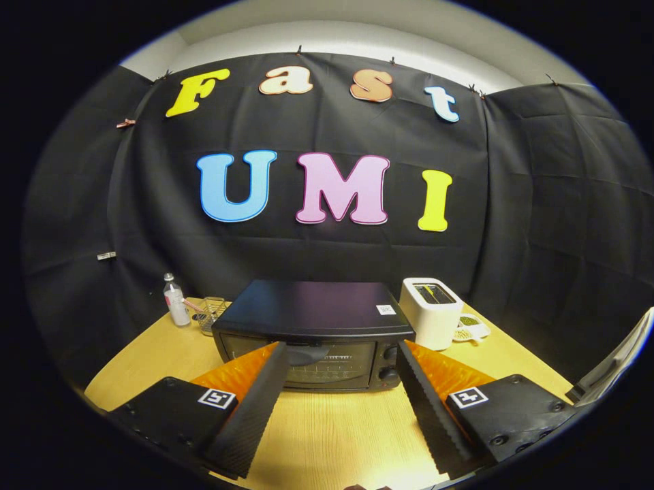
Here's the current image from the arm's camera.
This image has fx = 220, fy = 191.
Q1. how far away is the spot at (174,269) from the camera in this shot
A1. 29.8 in

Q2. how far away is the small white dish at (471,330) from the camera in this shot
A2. 19.2 in

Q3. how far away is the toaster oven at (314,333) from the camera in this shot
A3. 11.1 in

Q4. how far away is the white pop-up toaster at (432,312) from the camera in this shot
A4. 17.1 in

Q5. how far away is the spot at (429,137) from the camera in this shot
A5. 32.4 in

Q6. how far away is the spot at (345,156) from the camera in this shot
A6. 31.5 in

